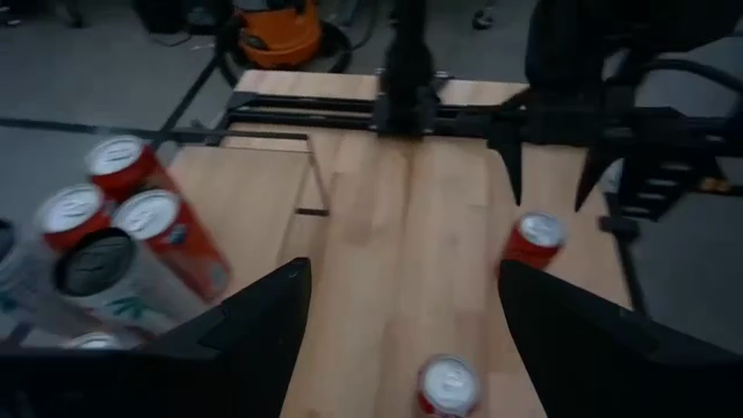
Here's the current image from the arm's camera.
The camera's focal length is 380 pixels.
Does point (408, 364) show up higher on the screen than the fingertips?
no
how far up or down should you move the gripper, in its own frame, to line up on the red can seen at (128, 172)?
3.1 centimetres down
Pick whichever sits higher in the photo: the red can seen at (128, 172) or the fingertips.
the red can seen at (128, 172)
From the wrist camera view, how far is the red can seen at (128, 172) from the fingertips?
35.5 centimetres
